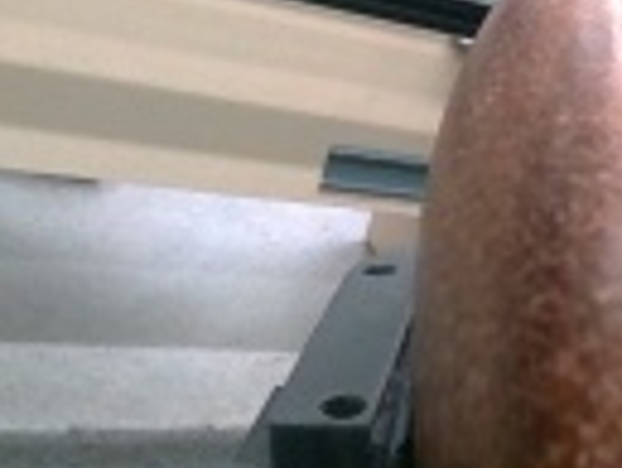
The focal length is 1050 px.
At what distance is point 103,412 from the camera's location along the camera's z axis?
1476mm

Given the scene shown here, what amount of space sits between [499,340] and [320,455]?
20 millimetres

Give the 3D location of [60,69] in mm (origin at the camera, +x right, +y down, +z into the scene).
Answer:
(-275, -187, 1301)

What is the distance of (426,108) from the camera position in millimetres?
1425

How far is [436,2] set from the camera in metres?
1.010

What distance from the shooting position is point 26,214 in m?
1.904

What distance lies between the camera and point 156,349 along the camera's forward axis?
1627mm

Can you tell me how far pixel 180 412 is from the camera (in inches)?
59.36

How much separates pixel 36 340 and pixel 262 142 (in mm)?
454

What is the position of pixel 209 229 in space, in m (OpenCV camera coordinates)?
(-0.172, -0.008, 2.010)

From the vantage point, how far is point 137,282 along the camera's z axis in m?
1.792

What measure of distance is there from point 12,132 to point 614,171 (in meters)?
1.315

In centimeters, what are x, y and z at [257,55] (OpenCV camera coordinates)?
(-5.7, -21.8, 133.6)

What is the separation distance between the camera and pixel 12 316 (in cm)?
163.6

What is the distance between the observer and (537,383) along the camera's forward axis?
66 mm

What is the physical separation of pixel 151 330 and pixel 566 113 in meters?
1.631
